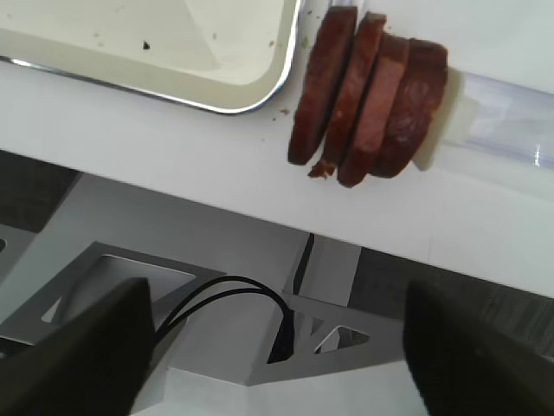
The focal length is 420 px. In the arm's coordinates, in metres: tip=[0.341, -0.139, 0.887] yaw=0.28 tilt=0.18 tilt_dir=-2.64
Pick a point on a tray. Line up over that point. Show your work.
Tray: pixel (214, 55)
Where the gripper would land: (312, 180)
Offset right in the image ≈ -0.054 m
Offset up in the image ≈ 0.056 m
Image right, in the arm's axes = (cos(yaw), sin(yaw)) = (cos(0.28), sin(0.28)) = (0.961, 0.276)
Image up, in the arm's axes = (-sin(yaw), cos(yaw)) = (-0.276, 0.961)
Move = offset right · image right + offset up · image up = -0.054 · (0.961, 0.276) + 0.056 · (-0.276, 0.961) = (-0.067, 0.039) m
Target = tip + move = (0.341, -0.139) + (-0.067, 0.039) = (0.274, -0.100) m
Distance to move = √((-0.067)² + 0.039²) = 0.078 m
Lined up already (within 0.02 m)? 0.078 ≥ 0.02, so no
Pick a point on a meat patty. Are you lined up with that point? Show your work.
Meat patty: pixel (330, 55)
Where the gripper would land: (312, 180)
Offset right in the image ≈ 0.007 m
Offset up in the image ≈ 0.064 m
Image right, in the arm's axes = (cos(yaw), sin(yaw)) = (cos(0.28), sin(0.28)) = (0.961, 0.276)
Image up, in the arm's axes = (-sin(yaw), cos(yaw)) = (-0.276, 0.961)
Move = offset right · image right + offset up · image up = 0.007 · (0.961, 0.276) + 0.064 · (-0.276, 0.961) = (-0.011, 0.063) m
Target = tip + move = (0.341, -0.139) + (-0.011, 0.063) = (0.330, -0.076) m
Distance to move = √((-0.011)² + 0.063²) = 0.064 m
Lined up (within 0.02 m)? 0.064 ≥ 0.02, so no
